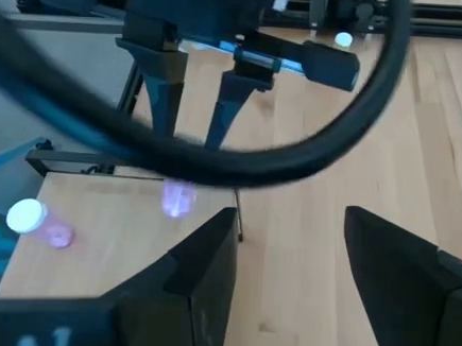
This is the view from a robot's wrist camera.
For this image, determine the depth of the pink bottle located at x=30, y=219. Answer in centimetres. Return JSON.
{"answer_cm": 26.6}
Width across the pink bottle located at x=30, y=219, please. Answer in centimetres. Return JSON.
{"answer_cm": 2.5}
